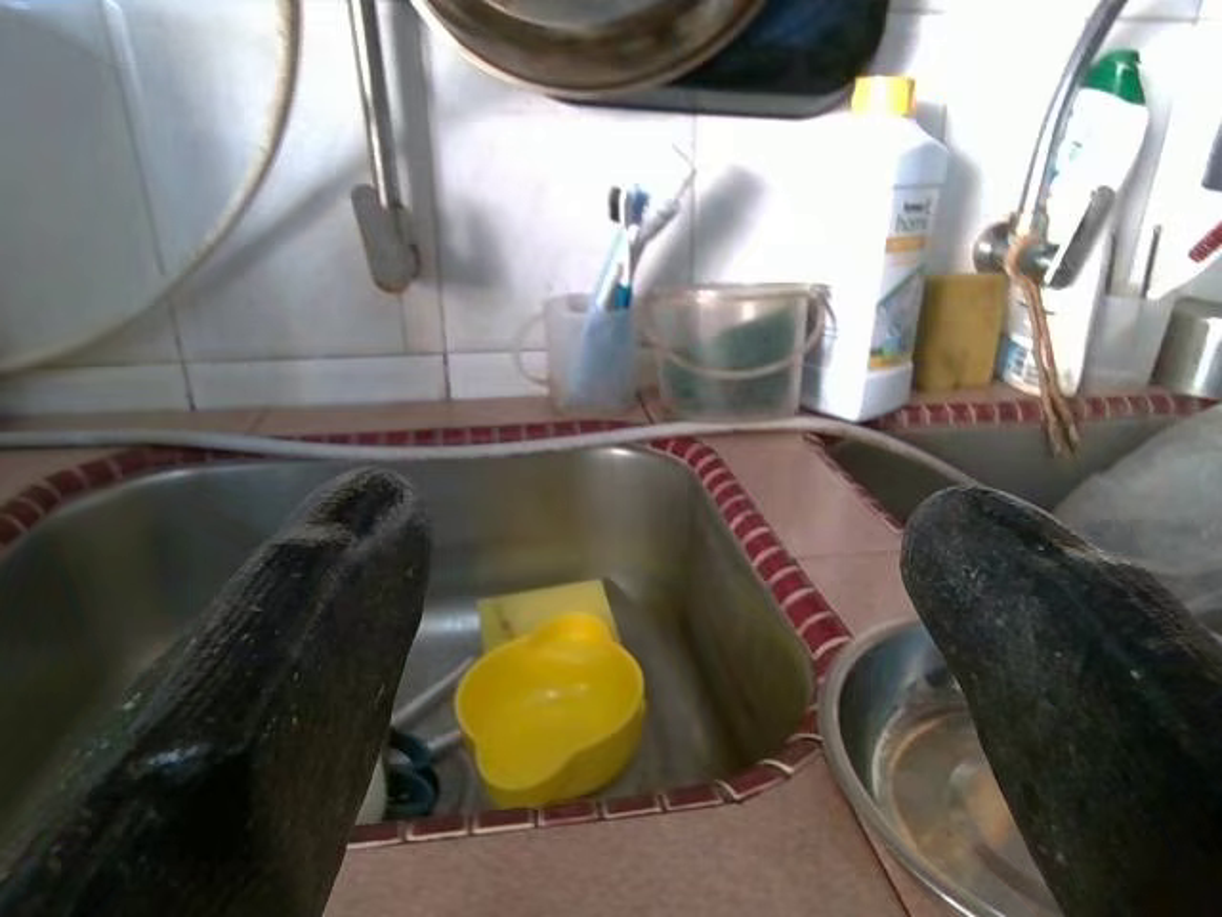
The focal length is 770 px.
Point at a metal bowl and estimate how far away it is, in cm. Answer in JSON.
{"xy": [569, 56], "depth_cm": 47.0}
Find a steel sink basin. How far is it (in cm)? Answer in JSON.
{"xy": [111, 574], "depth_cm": 47.0}
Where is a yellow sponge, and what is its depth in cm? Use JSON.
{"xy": [506, 616], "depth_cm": 54.2}
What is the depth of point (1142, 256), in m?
0.57
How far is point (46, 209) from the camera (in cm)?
50.5
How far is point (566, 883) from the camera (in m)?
0.21
